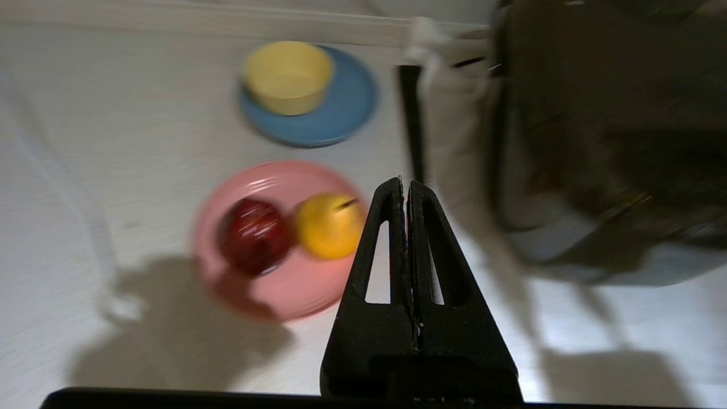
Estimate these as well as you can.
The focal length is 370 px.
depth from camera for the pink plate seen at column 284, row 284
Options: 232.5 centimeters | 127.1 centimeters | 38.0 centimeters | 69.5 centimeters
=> 38.0 centimeters
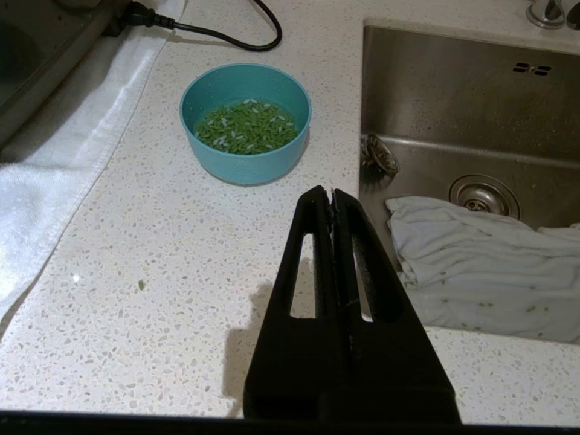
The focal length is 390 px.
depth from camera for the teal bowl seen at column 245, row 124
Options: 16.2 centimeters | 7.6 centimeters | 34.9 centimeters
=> 34.9 centimeters
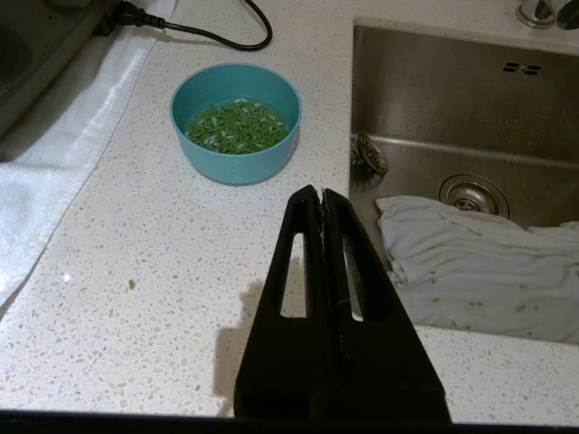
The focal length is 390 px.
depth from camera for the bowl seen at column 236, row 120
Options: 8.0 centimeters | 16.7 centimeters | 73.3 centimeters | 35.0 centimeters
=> 35.0 centimeters
